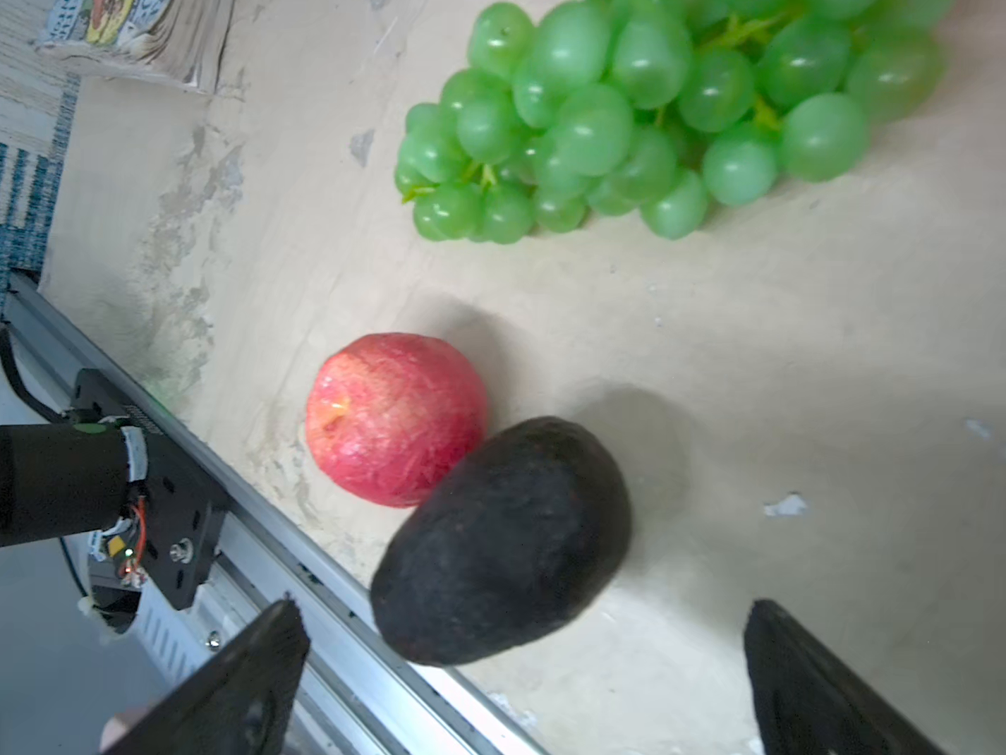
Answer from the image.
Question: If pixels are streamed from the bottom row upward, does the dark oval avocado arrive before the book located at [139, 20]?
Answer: Yes.

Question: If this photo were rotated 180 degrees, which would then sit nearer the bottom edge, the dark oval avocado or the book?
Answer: The book.

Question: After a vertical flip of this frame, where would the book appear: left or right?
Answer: Left.

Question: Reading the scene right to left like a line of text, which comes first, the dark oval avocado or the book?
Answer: The dark oval avocado.

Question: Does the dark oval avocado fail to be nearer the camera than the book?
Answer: No.

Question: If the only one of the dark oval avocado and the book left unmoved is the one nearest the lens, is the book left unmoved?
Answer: No.

